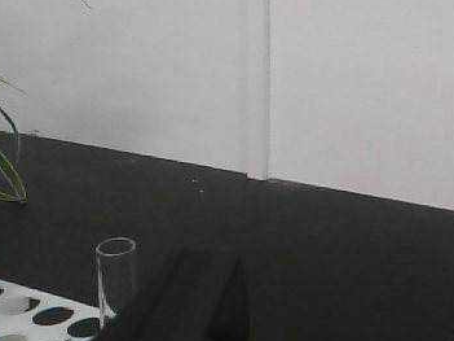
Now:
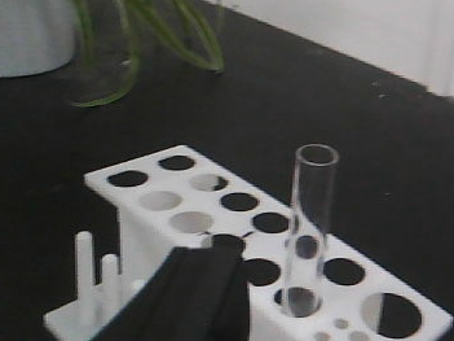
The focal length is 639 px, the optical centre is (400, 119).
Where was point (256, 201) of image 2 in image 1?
[70, 312]
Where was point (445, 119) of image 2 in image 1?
[266, 200]
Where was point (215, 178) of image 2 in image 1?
[25, 300]
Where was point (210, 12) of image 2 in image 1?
[6, 142]
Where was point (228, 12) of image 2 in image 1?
[27, 138]
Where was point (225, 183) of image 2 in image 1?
[36, 302]
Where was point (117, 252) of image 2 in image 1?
out of view
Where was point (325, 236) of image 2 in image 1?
hidden
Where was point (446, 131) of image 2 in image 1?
[268, 211]
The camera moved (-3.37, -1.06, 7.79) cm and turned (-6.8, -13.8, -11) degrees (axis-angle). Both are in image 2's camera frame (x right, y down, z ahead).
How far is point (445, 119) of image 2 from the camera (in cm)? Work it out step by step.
Match in image 1: (266, 200)
Lens distortion: small
With the camera's turn undone = (266, 200) rotated by (6.8, 13.8, 11) degrees = (416, 111)
Parallax in x = 416 − 445 = -29 px
Pixels from centre = 416 − 400 = 16 px
Depth = (focal length × move right − pixels from centre × move ahead) / parallax = (639 × (-3.37) − 16 × 7.79) / (-29) = (-2153.43 − 124.64) / (-29) = -2278.07 / (-29) = 78.6 cm
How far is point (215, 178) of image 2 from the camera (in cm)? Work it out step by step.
Match in image 1: (25, 300)
Lens distortion: too large to triangulate
Depth by eye ≈ 40.9 cm
